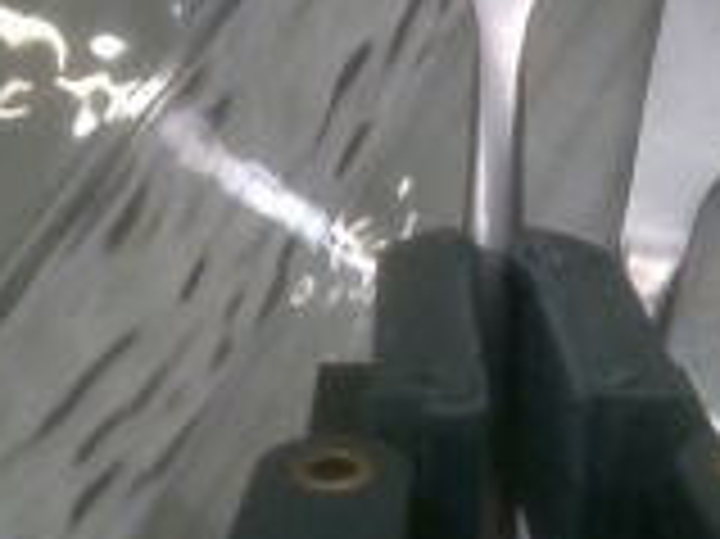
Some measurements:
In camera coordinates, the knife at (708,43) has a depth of 7.0 inches.
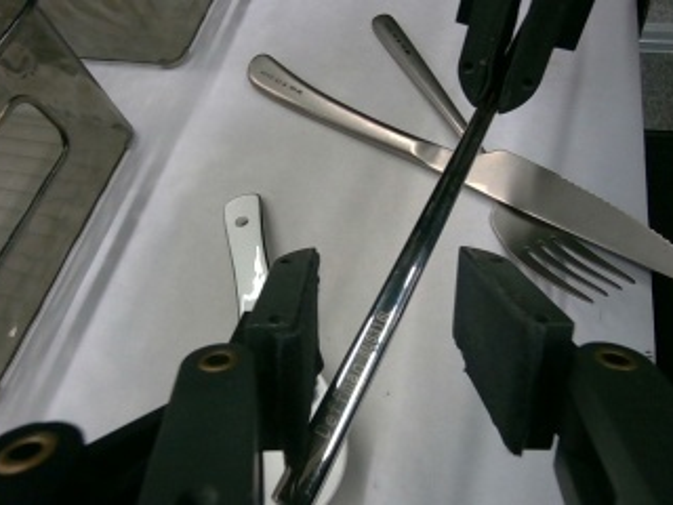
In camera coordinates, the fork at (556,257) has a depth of 6.9 inches.
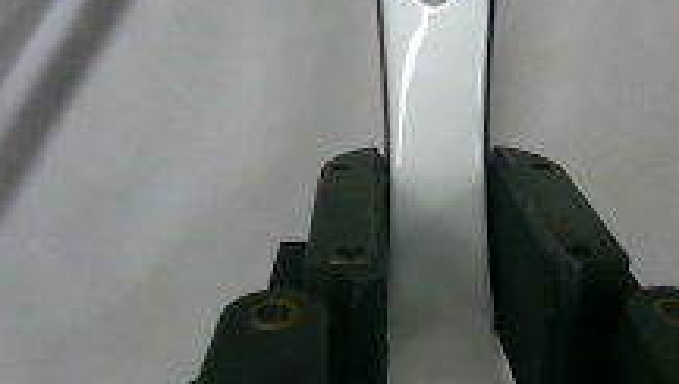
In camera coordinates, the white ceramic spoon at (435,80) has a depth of 3.2 inches.
